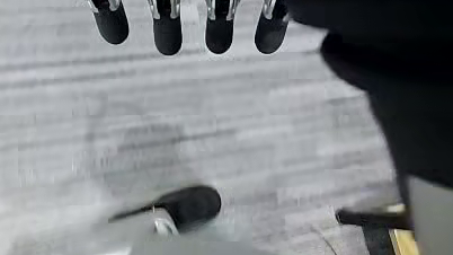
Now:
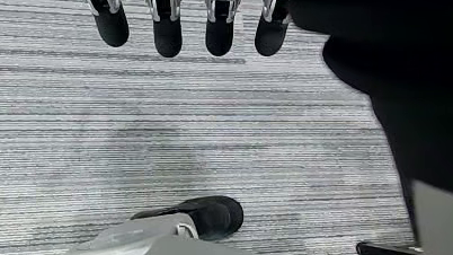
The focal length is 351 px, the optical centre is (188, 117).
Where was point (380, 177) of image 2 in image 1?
[349, 144]
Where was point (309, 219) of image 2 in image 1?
[285, 195]
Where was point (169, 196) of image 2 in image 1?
[146, 193]
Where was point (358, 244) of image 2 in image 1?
[338, 212]
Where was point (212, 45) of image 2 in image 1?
on the gripper
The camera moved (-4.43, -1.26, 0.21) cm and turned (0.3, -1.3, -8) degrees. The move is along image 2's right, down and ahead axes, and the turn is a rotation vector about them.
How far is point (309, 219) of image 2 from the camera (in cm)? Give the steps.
Match in image 1: (285, 195)
Lens distortion: small
With the camera's turn undone = (285, 195) rotated by (-0.3, 1.3, 8) degrees = (282, 211)
Shift in x = 282 - 309 = -27 px
Pixels from centre = 282 - 188 = 94 px
Depth = (focal length · move right - pixels from centre · move ahead) / shift = (351 · (-4.43) - 94 · 0.21) / (-27) = (-1554.93 - 19.74) / (-27) = -1574.67 / (-27) = 58.3 cm
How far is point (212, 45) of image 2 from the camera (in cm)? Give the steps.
Match in image 1: it moves with the camera, so can't triangulate
Depth ≈ 19.8 cm
